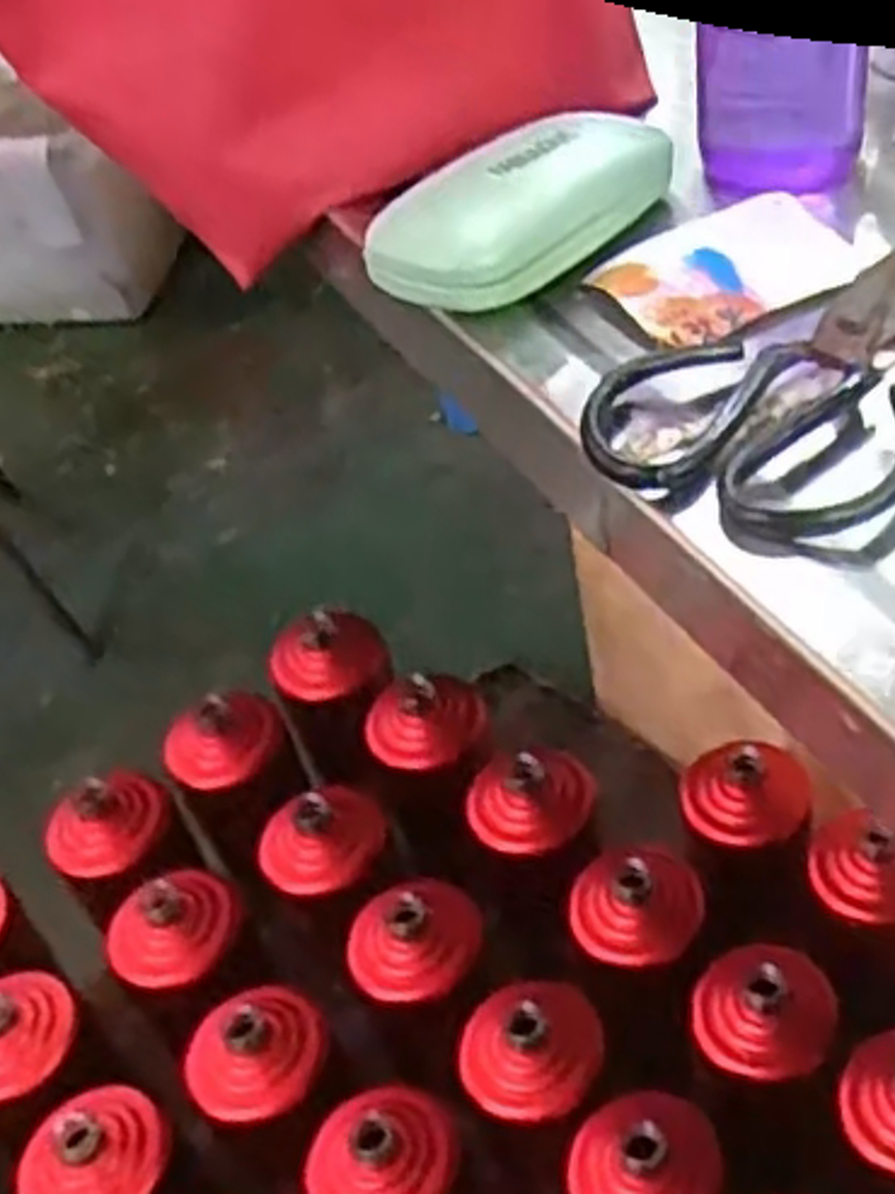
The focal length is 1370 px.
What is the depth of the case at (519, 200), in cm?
54.5
